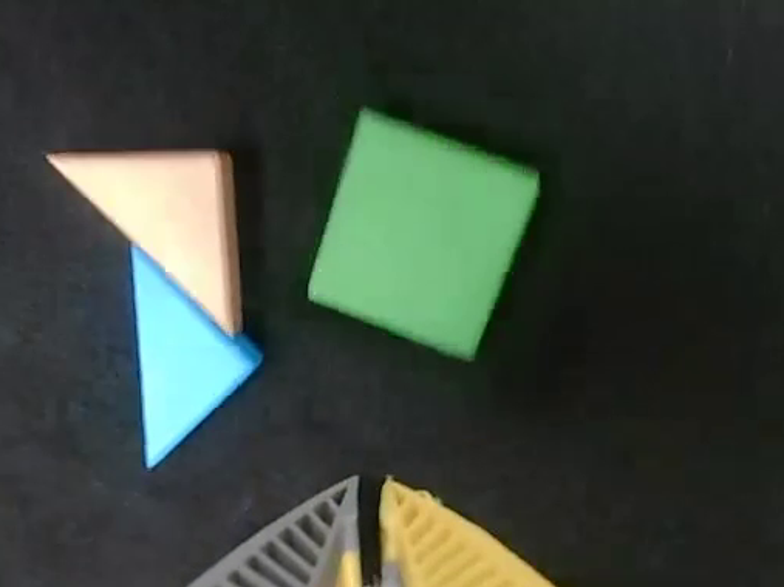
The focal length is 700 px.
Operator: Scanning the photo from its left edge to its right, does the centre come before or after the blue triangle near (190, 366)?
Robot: after
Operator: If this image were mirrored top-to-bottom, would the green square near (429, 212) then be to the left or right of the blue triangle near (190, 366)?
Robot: right
